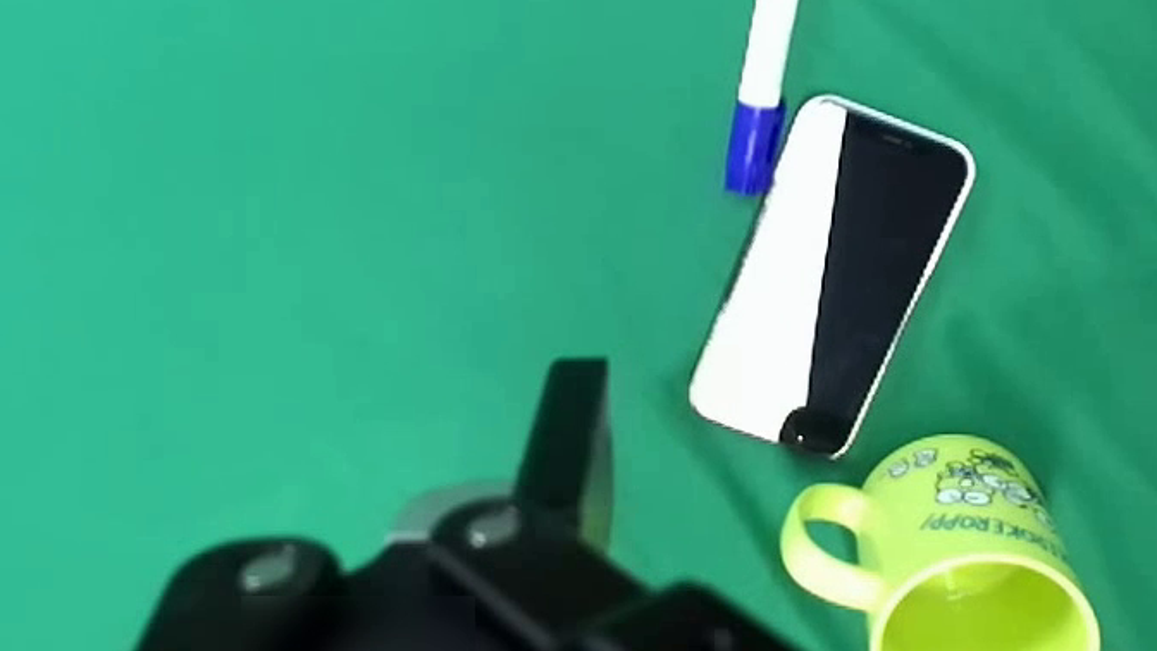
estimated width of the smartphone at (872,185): 3 inches
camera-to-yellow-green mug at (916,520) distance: 20 inches
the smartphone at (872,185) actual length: 6 inches
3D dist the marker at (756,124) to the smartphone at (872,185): 2 inches
